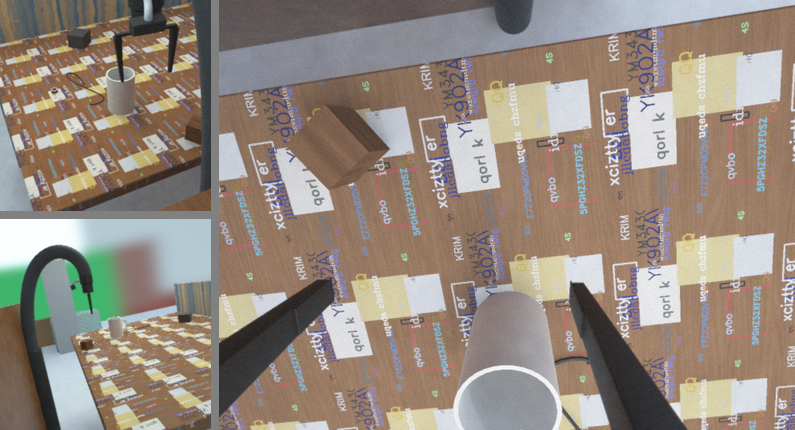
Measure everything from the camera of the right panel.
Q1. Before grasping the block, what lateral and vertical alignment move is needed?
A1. 0.101 m to the left / 0.055 m up

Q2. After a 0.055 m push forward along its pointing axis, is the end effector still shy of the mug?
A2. Yes

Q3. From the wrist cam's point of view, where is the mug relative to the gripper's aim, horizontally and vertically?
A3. 0.025 m to the right / 0.081 m down

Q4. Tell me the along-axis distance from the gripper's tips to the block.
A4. Approx. 0.118 m

